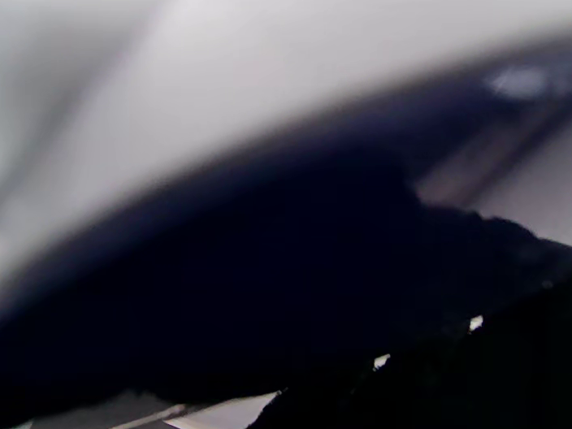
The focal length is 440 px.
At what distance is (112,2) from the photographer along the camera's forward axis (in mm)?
117

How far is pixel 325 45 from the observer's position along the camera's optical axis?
0.332ft

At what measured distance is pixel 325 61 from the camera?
10.3cm

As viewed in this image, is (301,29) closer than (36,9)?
Yes

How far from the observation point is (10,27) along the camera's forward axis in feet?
0.45

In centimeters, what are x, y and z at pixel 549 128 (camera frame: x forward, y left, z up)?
(9.7, -5.7, 1.9)

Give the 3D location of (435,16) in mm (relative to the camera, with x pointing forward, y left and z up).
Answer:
(91, -31, 40)

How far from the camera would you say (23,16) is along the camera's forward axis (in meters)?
0.13

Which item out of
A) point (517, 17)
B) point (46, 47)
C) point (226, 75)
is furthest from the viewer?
point (46, 47)

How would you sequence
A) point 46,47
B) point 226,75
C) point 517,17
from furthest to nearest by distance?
point 46,47 → point 226,75 → point 517,17

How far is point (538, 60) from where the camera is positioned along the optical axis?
0.09m

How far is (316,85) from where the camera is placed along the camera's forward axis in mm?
106

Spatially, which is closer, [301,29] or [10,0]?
[301,29]

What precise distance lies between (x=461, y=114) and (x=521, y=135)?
0.01 meters

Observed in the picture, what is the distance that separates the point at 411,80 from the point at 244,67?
0.131 ft

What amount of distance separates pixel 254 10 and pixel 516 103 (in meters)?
0.06

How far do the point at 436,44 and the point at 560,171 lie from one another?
0.04 m

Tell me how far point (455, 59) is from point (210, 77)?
2.32 inches

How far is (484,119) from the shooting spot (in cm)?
9.9

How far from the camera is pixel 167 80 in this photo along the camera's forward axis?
122 mm

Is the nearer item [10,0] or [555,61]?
[555,61]

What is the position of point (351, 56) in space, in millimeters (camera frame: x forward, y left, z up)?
(100, -15, 35)
